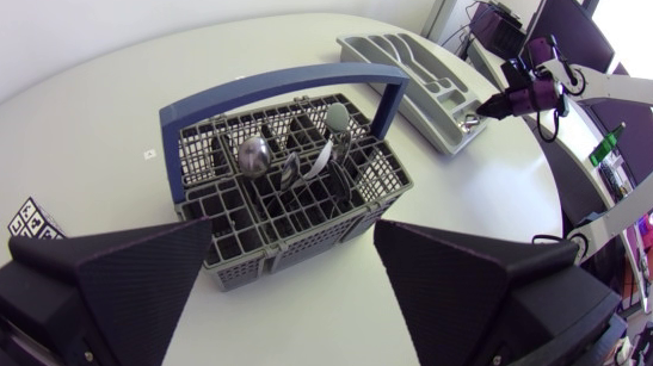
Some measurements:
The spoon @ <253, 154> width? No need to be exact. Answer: Approximately 1 inch.
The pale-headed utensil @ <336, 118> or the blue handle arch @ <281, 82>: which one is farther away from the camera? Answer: The more distant is the pale-headed utensil.
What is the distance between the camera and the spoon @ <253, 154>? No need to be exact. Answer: About 9 inches from the camera.
